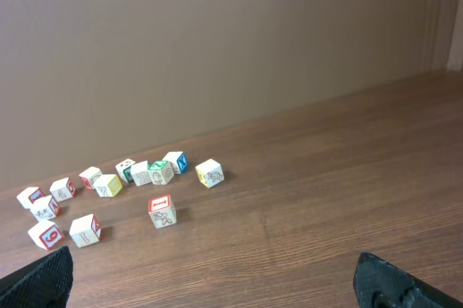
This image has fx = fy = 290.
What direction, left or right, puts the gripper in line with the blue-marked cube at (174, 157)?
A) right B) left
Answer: B) left
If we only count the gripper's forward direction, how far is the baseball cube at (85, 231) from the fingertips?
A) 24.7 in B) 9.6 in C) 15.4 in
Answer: B) 9.6 in
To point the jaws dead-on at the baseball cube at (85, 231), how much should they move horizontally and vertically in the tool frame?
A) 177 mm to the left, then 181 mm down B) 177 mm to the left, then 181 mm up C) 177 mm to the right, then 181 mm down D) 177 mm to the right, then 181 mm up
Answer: A) 177 mm to the left, then 181 mm down
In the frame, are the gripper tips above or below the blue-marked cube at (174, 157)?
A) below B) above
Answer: A) below
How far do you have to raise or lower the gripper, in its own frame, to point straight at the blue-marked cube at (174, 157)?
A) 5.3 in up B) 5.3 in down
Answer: B) 5.3 in down
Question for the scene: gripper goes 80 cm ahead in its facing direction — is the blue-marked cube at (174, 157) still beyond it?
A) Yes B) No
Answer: B) No
